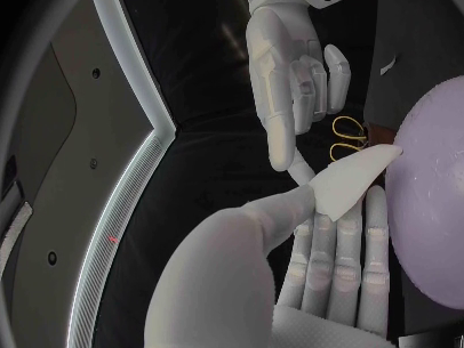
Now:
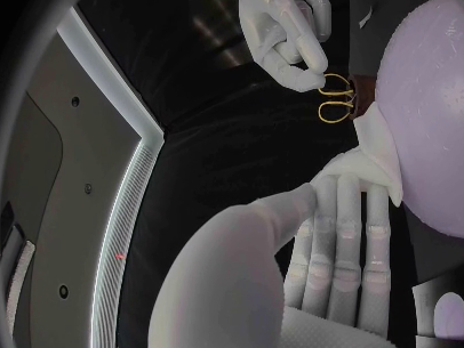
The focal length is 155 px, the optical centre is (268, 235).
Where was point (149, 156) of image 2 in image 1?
[158, 148]
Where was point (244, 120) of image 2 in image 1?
[255, 137]
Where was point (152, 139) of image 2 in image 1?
[164, 132]
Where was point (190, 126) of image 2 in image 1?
[202, 129]
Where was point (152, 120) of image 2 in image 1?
[167, 113]
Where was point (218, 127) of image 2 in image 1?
[230, 138]
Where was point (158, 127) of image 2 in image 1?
[171, 122]
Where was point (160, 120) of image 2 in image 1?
[174, 115]
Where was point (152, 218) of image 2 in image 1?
[151, 210]
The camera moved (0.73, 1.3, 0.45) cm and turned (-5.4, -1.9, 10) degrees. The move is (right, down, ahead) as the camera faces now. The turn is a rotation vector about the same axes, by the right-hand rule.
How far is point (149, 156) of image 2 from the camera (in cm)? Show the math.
Match in image 1: (158, 148)
Lens distortion: too large to triangulate
Depth ≈ 121.3 cm
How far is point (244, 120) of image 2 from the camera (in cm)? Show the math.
Match in image 1: (255, 137)
Lens distortion: too large to triangulate
Depth ≈ 95.2 cm
